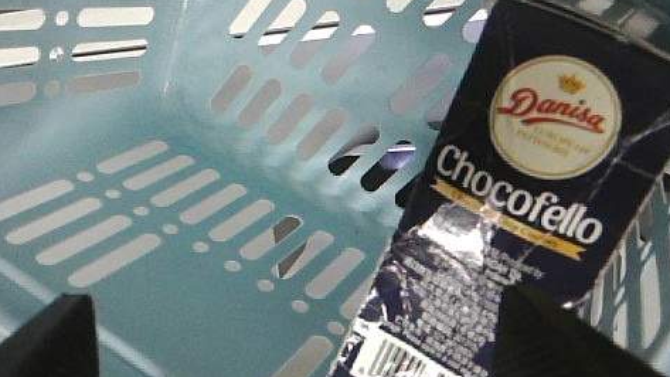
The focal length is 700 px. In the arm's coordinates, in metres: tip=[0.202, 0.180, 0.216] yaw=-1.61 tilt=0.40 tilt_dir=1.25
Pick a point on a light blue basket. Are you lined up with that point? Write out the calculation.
Light blue basket: pixel (136, 153)
Where the gripper would land: (368, 250)
Offset right in the picture ≈ -0.156 m
Offset up in the picture ≈ -0.023 m, after correcting for the viewing angle (in raw pixels, the point is above the landing spot)
Picture right, in the arm's axes = (cos(yaw), sin(yaw)) = (cos(-1.61), sin(-1.61)) = (-0.039, -0.999)
Picture up, in the arm's axes = (-sin(yaw), cos(yaw)) = (0.999, -0.039)
Move = offset right × picture right + offset up × picture up = -0.156 × (-0.039, -0.999) + (-0.023) × (0.999, -0.039) = (-0.017, 0.157) m
New position = tip + move = (0.202, 0.180) + (-0.017, 0.157) = (0.185, 0.337) m
Distance to move = √((-0.017)² + 0.157²) = 0.158 m
Lined up (within 0.02 m)? 0.158 ≥ 0.02, so no
